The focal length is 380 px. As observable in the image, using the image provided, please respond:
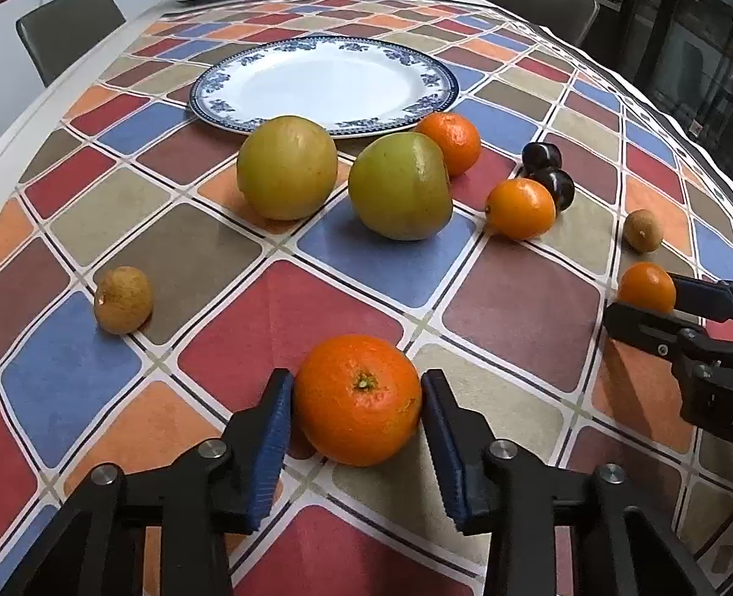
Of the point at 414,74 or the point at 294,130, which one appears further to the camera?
the point at 414,74

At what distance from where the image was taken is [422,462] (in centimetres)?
12.0

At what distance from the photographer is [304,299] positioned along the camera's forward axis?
15.6cm

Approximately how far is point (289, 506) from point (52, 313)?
0.148m

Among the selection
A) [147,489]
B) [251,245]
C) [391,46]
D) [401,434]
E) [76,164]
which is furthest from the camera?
[391,46]

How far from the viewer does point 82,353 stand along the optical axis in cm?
13.1

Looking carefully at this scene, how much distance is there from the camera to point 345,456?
103 mm

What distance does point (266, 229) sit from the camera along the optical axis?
0.177 metres

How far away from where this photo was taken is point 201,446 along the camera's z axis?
0.255 ft

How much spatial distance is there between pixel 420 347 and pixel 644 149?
13.23 inches

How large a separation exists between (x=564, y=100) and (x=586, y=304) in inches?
10.78

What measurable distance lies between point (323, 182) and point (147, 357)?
0.108 metres

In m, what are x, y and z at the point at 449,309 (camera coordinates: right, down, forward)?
(0.035, 0.005, 0.157)

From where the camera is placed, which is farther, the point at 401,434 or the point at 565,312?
the point at 565,312

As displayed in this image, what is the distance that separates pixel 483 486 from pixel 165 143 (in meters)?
0.269

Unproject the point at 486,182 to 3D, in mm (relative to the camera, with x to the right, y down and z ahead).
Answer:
(72, -69, 211)

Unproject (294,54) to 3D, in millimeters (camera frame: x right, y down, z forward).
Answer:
(-69, -238, 307)

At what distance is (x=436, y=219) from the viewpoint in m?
0.157

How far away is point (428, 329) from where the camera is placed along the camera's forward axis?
15.1cm

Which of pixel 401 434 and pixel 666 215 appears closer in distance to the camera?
pixel 401 434

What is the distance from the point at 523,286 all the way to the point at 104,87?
45.5 cm

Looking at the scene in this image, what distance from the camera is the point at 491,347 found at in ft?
0.484

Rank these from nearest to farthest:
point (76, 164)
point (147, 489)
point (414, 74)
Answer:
point (147, 489)
point (76, 164)
point (414, 74)
